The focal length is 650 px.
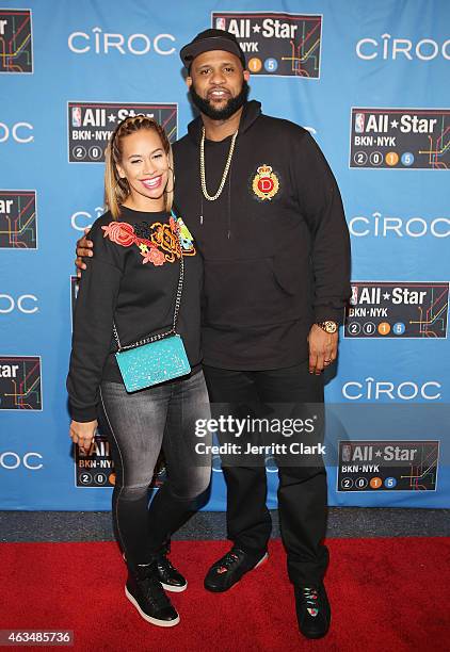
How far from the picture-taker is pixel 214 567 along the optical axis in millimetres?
2432

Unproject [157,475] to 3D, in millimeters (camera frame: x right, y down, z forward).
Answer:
(-317, 702, 3057)

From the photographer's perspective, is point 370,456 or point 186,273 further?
point 370,456

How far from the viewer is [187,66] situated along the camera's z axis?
2297 millimetres

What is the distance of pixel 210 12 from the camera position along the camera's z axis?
2.67 metres

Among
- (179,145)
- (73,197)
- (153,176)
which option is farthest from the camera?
(73,197)

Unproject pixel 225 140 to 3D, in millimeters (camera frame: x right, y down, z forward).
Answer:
(2, -638, 2238)

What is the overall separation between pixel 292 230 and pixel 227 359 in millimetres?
491

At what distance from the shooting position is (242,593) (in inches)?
92.5

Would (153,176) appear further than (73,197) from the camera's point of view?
No

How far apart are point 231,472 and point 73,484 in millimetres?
984

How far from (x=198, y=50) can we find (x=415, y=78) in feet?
3.40

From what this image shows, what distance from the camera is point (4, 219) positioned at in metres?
2.80

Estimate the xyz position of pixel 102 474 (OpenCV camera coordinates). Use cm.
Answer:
(-57, 69, 305)

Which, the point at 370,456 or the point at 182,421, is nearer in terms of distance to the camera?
the point at 182,421

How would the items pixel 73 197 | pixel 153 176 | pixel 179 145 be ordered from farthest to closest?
pixel 73 197, pixel 179 145, pixel 153 176

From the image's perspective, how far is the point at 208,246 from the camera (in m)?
2.17

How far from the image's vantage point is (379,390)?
298 centimetres

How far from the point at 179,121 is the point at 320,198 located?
91 cm

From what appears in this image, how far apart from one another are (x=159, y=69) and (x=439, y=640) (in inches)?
93.3

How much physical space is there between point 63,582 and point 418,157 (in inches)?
87.3

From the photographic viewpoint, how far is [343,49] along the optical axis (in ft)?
8.86

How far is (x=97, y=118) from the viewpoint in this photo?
8.98ft
